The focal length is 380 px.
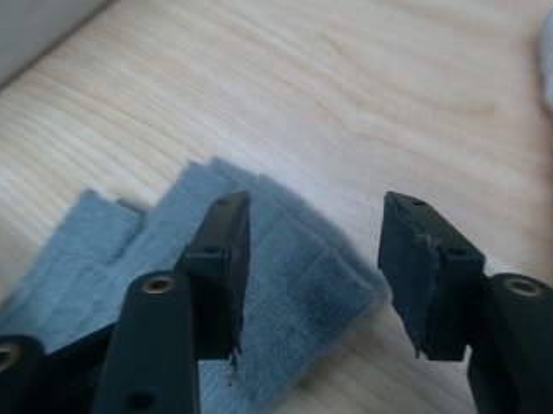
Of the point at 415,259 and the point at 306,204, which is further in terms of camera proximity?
the point at 306,204

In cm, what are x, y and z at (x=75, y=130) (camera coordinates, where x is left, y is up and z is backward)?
(10.7, 4.1, -20.0)

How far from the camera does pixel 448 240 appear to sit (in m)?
0.075

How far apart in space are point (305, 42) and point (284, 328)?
0.155 meters

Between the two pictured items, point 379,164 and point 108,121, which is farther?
point 108,121

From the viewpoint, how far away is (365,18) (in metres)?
0.210

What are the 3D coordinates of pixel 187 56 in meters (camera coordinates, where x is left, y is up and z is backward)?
(0.051, 0.086, -0.214)

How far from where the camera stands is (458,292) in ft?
0.238

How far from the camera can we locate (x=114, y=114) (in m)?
0.201

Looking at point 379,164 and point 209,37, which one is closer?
point 379,164

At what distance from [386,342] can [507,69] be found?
0.476 feet

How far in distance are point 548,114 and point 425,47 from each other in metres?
0.067

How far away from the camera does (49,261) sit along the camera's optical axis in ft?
0.478

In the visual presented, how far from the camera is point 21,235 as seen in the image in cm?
17.5

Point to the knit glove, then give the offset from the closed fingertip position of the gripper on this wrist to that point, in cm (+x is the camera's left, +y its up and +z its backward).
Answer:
(277, 266), offset (0.9, -1.4, -1.6)

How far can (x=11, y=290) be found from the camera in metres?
0.163

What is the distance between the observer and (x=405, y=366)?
13.1cm
